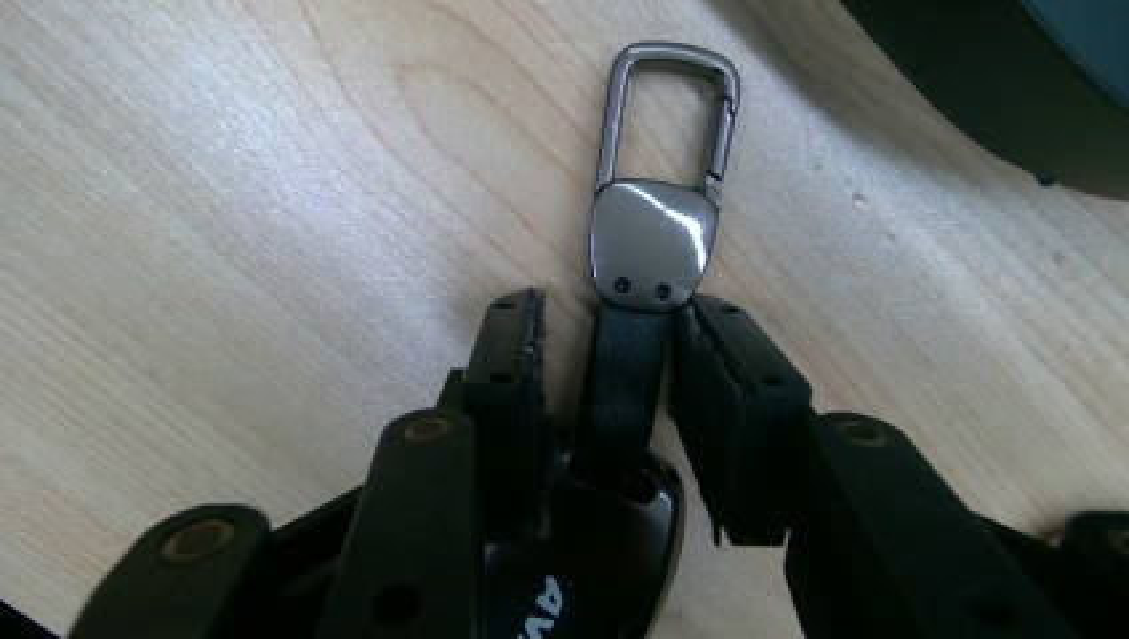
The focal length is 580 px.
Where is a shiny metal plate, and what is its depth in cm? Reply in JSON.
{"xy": [651, 246], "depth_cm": 8.5}
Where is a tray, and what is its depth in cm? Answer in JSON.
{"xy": [983, 81], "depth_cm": 8.3}
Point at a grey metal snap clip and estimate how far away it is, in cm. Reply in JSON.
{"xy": [667, 113], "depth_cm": 9.8}
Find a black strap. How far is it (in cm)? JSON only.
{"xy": [621, 387], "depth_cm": 8.8}
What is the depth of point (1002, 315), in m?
0.11
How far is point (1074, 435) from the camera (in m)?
0.11
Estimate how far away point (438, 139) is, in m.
0.10
